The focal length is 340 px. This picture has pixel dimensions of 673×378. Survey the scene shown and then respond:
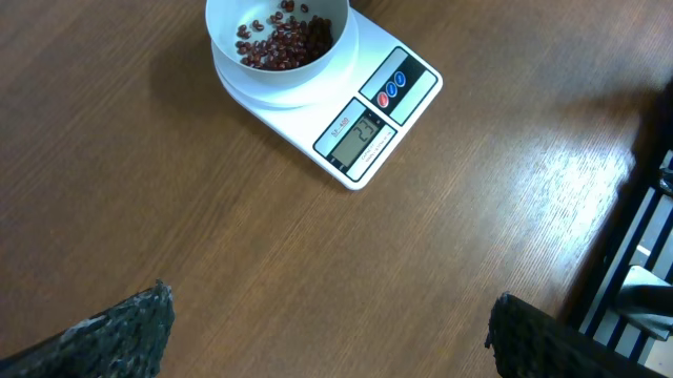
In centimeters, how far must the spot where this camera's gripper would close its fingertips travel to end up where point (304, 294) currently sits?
23.3

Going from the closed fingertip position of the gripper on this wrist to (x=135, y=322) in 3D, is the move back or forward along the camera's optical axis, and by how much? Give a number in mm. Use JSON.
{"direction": "back", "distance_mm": 18}

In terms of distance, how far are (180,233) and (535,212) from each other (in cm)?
35.0

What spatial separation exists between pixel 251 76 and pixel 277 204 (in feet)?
0.396

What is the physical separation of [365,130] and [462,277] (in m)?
0.168

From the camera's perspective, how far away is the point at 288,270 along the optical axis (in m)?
0.322

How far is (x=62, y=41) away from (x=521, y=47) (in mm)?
506

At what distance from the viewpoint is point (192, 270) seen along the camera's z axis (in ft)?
1.050

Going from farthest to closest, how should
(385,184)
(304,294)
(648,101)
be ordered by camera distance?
(648,101) > (385,184) > (304,294)

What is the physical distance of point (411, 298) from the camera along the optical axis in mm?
318

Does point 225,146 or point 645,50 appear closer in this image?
point 225,146

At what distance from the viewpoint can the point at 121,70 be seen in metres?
0.364

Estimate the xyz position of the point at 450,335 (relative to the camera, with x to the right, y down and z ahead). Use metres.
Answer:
(0.104, 0.134, 0.312)

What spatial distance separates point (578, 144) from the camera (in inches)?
13.96

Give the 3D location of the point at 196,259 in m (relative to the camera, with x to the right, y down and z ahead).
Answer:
(-0.134, 0.066, 0.322)

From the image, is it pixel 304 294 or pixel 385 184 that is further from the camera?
pixel 385 184

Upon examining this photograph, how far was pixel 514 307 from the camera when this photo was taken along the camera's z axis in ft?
0.290

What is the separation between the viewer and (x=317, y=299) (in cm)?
31.6

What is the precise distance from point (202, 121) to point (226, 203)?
92 mm

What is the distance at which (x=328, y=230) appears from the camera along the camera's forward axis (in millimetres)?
330

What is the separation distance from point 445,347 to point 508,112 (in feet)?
0.806

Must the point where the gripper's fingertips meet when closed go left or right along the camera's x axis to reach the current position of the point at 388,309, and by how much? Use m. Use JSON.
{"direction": "right", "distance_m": 0.048}

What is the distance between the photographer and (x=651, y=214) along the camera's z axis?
32.6cm

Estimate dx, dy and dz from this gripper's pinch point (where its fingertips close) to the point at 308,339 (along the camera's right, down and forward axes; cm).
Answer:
(-2.5, 10.2, 21.4)

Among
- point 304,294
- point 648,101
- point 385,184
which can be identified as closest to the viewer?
point 304,294

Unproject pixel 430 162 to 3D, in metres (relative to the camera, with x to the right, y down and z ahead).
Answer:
(0.095, -0.028, 0.347)

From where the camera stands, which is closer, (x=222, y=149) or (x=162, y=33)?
(x=222, y=149)
